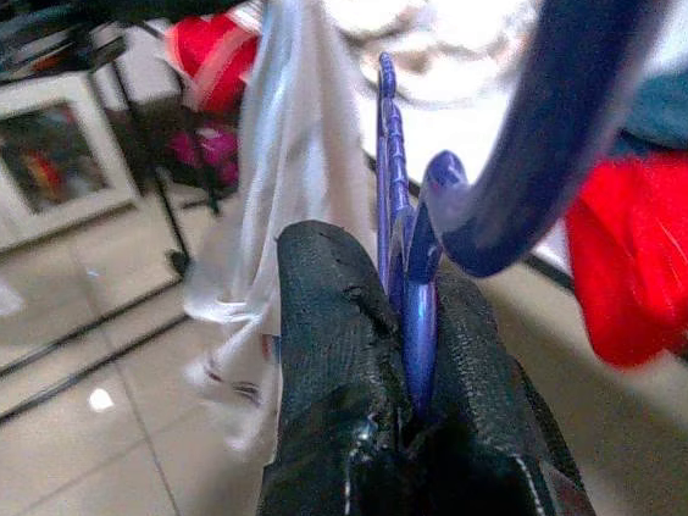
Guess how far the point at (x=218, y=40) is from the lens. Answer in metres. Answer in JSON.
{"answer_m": 0.590}
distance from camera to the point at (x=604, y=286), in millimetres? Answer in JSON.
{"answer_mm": 243}
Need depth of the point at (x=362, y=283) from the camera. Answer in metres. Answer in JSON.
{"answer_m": 0.070}
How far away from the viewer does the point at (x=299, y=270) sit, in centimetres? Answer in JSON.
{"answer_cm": 7.5}
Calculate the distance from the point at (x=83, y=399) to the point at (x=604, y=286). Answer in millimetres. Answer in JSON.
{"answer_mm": 1100}
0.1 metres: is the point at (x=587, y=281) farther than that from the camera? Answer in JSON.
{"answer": true}
